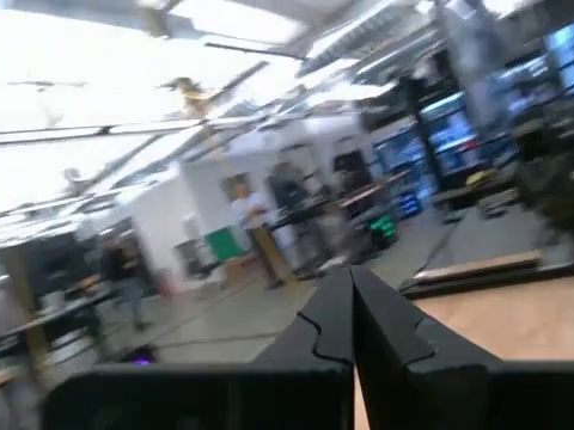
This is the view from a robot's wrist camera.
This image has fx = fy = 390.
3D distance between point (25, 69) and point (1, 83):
0.3m
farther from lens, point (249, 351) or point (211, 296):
point (211, 296)
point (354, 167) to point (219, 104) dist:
2.1m
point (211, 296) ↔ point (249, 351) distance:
2.6m
